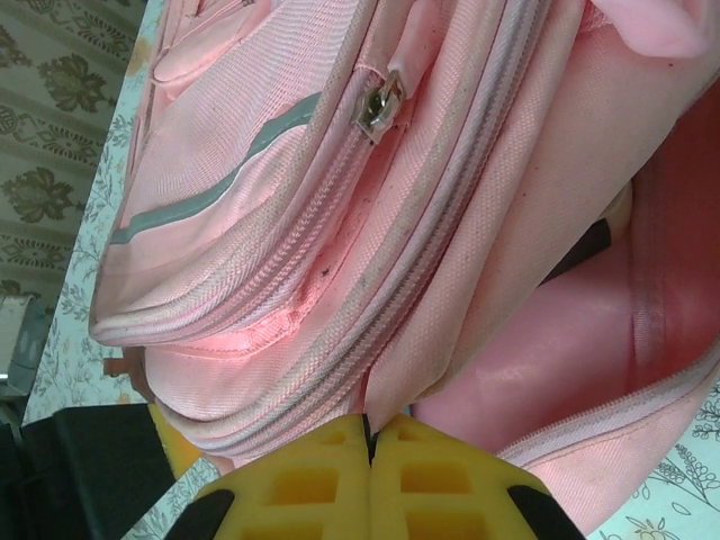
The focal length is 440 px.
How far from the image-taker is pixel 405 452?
73 mm

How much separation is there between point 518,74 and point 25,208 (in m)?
0.612

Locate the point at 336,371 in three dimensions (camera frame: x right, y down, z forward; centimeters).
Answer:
(-0.6, 2.1, 9.2)

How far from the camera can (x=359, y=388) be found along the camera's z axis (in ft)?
0.310

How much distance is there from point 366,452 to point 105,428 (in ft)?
0.508

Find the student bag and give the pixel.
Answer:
[338,225]

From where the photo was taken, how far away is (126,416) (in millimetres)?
185

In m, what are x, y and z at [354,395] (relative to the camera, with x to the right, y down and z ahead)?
(-0.002, 0.027, 0.095)

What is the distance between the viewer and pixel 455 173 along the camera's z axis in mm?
84

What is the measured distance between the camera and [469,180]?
85mm

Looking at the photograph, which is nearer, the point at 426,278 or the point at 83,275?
the point at 426,278

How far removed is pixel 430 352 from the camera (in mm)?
88

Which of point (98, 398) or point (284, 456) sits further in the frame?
point (98, 398)

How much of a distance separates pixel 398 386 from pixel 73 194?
1.999ft

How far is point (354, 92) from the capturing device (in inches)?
3.36

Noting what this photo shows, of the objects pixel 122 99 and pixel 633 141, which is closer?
pixel 633 141

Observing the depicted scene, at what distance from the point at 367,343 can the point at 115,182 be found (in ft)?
1.568

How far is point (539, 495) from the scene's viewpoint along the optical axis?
0.198ft
